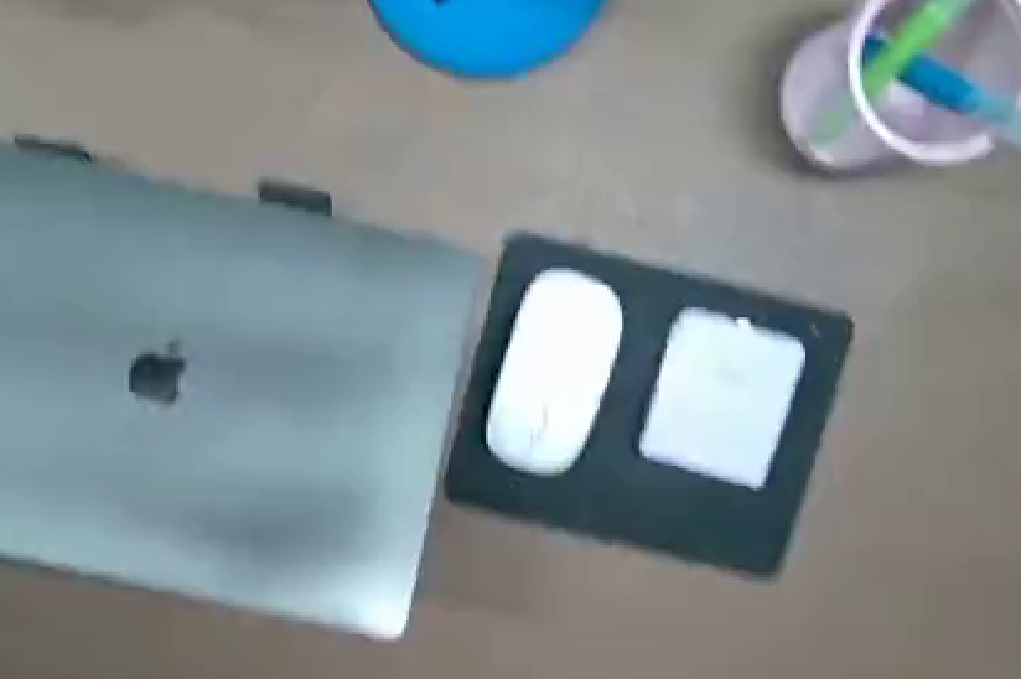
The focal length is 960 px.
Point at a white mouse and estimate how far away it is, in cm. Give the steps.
Location: (566, 340)
Edges: (523, 472), (585, 275)
Apparent size = sqrt((585 - 523)^2 + (472 - 275)^2) = 207 px
Physical size: about 11.5 cm
Distance from the camera = focal length * physical size / apparent size = 960 * 11.5 / 207 = 53.3 cm
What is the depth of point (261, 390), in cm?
49.7
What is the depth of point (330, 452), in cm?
49.3
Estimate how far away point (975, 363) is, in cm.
55.1
